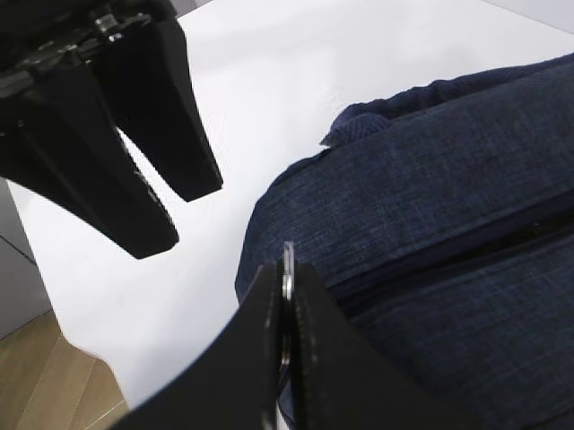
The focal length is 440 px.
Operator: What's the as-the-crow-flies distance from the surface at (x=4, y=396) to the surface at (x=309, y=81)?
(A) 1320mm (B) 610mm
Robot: (A)
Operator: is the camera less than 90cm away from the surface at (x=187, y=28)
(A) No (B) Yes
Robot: (B)
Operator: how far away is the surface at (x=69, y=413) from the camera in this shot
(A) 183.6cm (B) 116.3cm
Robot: (B)
